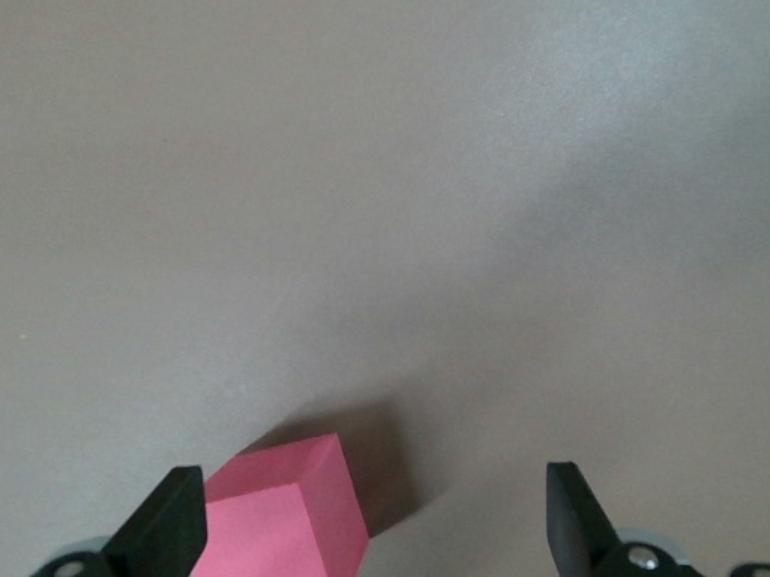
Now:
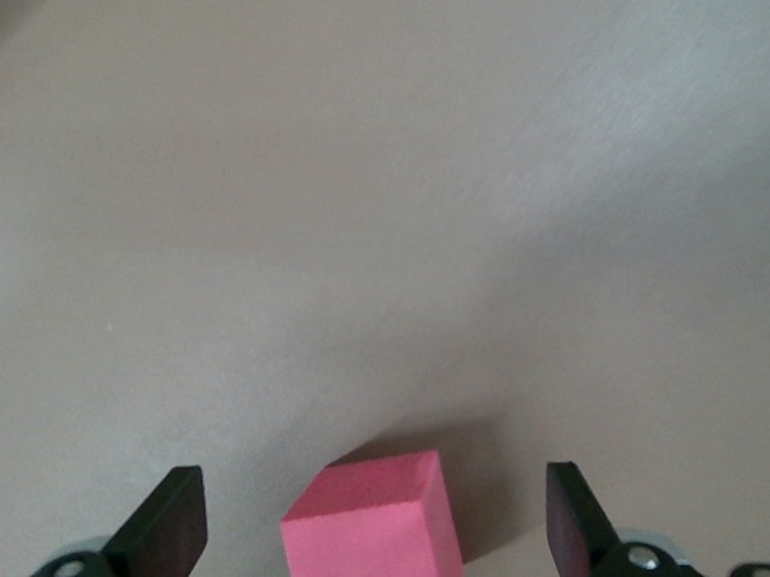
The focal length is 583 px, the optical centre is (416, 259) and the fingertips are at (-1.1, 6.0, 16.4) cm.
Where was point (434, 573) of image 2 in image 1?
[315, 547]
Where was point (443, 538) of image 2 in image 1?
[336, 516]
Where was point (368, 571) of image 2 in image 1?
[258, 551]
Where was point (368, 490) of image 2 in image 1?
[262, 476]
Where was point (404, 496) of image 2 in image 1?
[288, 480]
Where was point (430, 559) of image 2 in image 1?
[311, 536]
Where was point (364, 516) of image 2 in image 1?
[250, 501]
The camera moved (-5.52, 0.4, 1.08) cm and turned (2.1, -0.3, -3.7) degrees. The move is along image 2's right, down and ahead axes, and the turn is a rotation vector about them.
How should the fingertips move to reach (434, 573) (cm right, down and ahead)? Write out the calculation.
In image 1: (315, 547)
Lens distortion: small
Without the rotation = (315, 547) rotated by (-2.1, 0.3, 3.7) degrees = (297, 567)
Disparity in x = 297 - 434 = -137 px
Pixels from centre = 297 - 416 = -119 px
Depth = (focal length × move right - pixels from centre × move ahead) / disparity = (583 × (-5.52) - (-119) × 1.08) / (-137) = (-3218.16 - (-128.52)) / (-137) = -3089.64 / (-137) = 22.6 cm
Right of the camera = (x - centre x) × depth / focal length = (434 - 416) × 22.6 / 583 = 0.7 cm
Down from the camera = (y - centre y) × depth / focal length = (573 - 259) × 22.6 / 583 = 12.2 cm
From the fingertips = (right, down, depth) - fingertips = (0.7, 12.2, 22.6) - (-1.1, 6.0, 16.4) = (1.8, 6.2, 6.2) cm
Would closing now pinch that exact spot? no
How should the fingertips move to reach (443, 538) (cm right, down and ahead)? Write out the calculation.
In image 1: (336, 516)
Lens distortion: small
Without the rotation = (336, 516) rotated by (-2.1, 0.3, 3.7) degrees = (320, 536)
Disparity in x = 320 - 443 = -123 px
Pixels from centre = 320 - 416 = -96 px
Depth = (focal length × move right - pixels from centre × move ahead) / disparity = (583 × (-5.52) - (-96) × 1.08) / (-123) = (-3218.16 - (-103.68)) / (-123) = -3114.48 / (-123) = 25.3 cm
Right of the camera = (x - centre x) × depth / focal length = (443 - 416) × 25.3 / 583 = 1.2 cm
Down from the camera = (y - centre y) × depth / focal length = (538 - 259) × 25.3 / 583 = 12.1 cm
From the fingertips = (right, down, depth) - fingertips = (1.2, 12.1, 25.3) - (-1.1, 6.0, 16.4) = (2.3, 6.1, 8.9) cm
Would closing now pinch that exact spot? no
